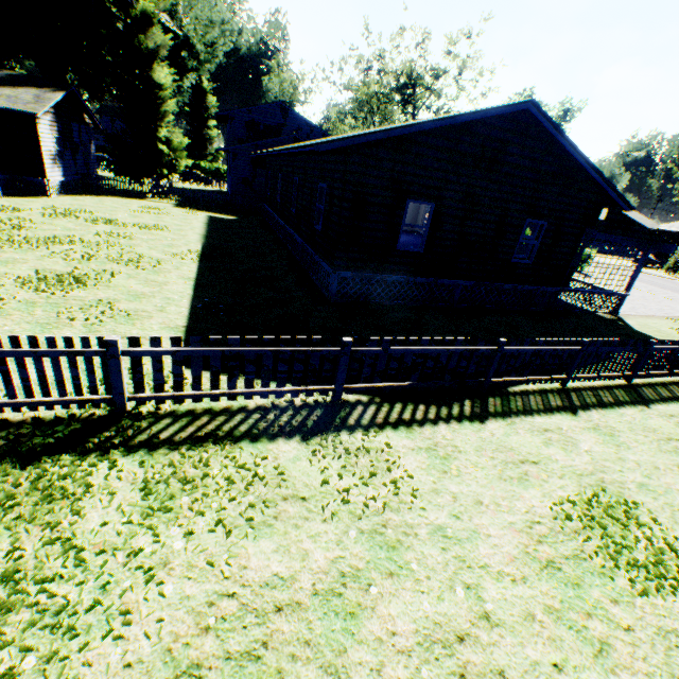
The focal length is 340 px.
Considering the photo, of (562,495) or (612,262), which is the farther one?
(612,262)

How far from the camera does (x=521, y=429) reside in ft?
21.6

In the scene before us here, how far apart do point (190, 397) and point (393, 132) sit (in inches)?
335

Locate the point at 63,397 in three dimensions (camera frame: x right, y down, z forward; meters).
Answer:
(-4.06, 0.85, 4.98)

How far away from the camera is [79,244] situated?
13102 millimetres

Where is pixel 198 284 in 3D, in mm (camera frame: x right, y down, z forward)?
(-4597, -1787, 11102)

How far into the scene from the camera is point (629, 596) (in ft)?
12.8

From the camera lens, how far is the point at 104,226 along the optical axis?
648 inches

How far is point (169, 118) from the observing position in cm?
2880

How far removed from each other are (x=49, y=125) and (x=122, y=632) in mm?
28415

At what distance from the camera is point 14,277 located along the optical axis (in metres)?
9.34

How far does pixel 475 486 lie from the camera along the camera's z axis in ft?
16.6

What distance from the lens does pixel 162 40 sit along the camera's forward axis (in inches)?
1011

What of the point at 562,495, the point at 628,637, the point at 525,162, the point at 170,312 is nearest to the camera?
the point at 628,637

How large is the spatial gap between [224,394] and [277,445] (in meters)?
1.32

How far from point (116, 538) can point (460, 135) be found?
12.3 meters

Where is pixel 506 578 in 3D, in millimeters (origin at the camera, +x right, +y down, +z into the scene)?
(1907, 2731, 3875)

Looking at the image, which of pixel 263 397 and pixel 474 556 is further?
pixel 263 397

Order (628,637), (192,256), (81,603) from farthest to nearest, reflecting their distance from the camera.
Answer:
(192,256) > (628,637) > (81,603)

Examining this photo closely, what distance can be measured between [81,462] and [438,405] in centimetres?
588

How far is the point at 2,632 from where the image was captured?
279cm

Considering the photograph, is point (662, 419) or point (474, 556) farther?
point (662, 419)

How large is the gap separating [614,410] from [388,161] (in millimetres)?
8756
